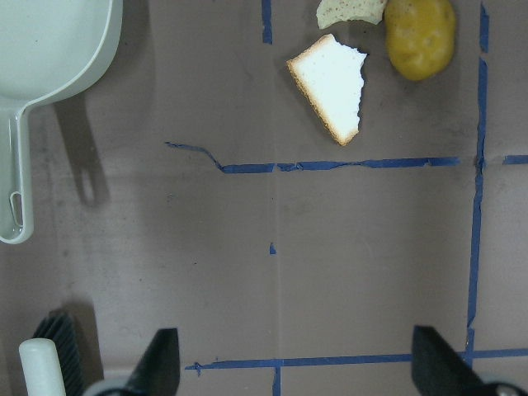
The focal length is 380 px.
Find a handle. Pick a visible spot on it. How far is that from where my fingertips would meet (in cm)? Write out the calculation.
Where the fingertips would meet: at (293, 336), depth ≈ 16.0 cm
Handle: at (15, 165), depth ≈ 36.1 cm
Ahead = object depth - fingertip depth = 36.1 - 16.0 = 20.1 cm
Right of the fingertips ≈ -24.8 cm
Down from the fingertips ≈ -8.8 cm
Total distance = √(ahead² + right² + down²) = √(20.1² + (-24.8)² + (-8.8)²) = 33.1 cm
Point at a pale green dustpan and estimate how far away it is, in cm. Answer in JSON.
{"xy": [58, 43], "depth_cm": 41.2}
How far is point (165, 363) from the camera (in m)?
0.126
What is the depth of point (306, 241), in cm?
45.0
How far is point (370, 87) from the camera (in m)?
0.425
